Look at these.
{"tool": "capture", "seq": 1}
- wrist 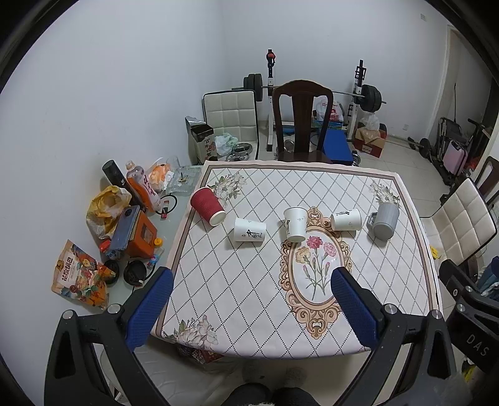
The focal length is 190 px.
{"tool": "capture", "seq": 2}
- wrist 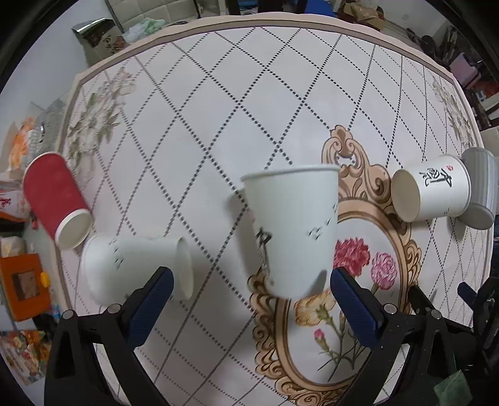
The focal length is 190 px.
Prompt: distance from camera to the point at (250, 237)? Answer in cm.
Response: 17.4 centimeters

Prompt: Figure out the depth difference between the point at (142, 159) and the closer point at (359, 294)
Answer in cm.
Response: 10.1 centimeters

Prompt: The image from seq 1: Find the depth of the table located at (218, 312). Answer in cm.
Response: 44.8 centimeters

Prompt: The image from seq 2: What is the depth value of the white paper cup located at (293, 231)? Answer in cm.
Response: 11.2 centimeters

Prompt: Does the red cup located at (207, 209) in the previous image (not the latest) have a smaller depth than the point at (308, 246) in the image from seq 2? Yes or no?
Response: No

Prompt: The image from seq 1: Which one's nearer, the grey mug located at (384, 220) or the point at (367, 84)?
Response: The grey mug located at (384, 220)

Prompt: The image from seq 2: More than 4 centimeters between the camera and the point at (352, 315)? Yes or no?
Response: Yes

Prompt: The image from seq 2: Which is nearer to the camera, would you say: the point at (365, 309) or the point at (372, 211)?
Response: The point at (365, 309)

